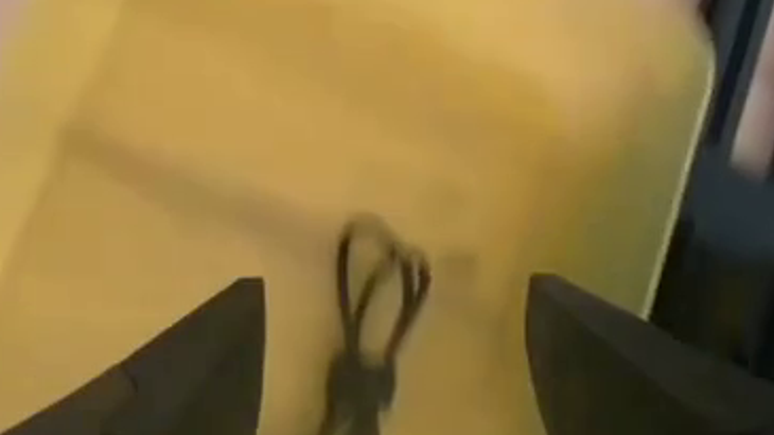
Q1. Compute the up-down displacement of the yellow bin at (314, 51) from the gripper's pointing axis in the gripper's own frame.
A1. 0.013 m up

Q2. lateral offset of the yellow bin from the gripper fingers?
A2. 0.019 m left

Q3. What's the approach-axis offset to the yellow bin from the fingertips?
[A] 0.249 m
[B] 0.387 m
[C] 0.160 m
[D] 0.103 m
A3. C

